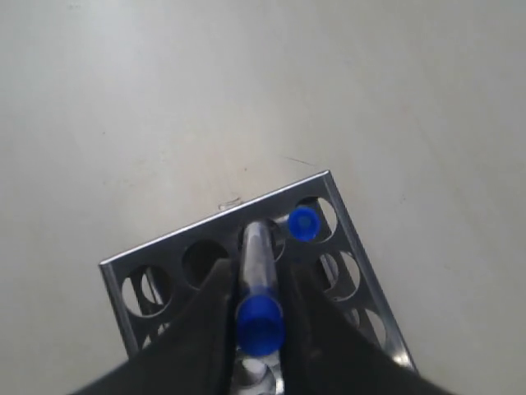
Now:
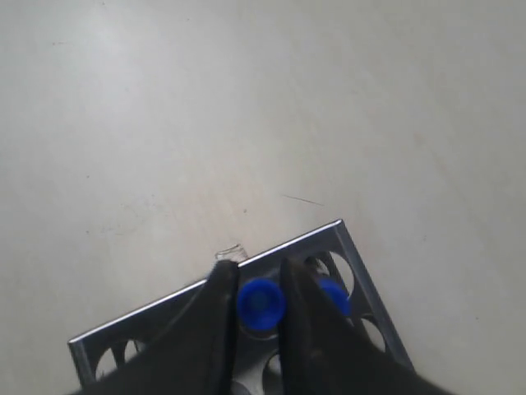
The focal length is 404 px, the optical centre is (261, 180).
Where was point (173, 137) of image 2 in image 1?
[180, 99]
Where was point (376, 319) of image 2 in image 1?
[353, 254]
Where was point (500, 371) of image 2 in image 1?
[464, 313]
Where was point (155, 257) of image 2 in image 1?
[164, 207]
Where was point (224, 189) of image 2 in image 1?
[226, 148]
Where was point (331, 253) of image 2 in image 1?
[318, 198]
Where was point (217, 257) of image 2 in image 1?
[219, 209]
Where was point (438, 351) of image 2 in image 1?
[411, 294]
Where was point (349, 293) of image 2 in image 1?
[332, 231]
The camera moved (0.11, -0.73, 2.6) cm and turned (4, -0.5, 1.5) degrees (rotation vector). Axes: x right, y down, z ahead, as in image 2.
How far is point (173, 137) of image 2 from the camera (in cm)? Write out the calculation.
Match in image 1: (180, 99)
Lens distortion: small
With the camera's turn undone = (180, 99) rotated by (-4, 0.5, -1.5) degrees = (183, 130)
Disparity in x = 183 - 173 = 10 px
Pixels from centre = 183 - 261 = -78 px
Depth = (focal length * move right - pixels from centre * move ahead) / disparity = (404 * 0.11 - (-78) * 2.6) / 10 = (44.44 - (-202.8)) / 10 = 247.24 / 10 = 24.7 cm
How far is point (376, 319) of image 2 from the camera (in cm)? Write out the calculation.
Match in image 1: (353, 254)
Lens distortion: small
With the camera's turn undone = (353, 254) rotated by (-4, 0.5, -1.5) degrees = (360, 281)
Disparity in y = 281 - 319 = -38 px
Pixels from centre = 281 - 180 = 101 px
Depth = (focal length * move down - pixels from centre * move ahead) / disparity = (404 * (-0.73) - 101 * 2.6) / (-38) = (-294.92 - 262.6) / (-38) = -557.52 / (-38) = 14.7 cm
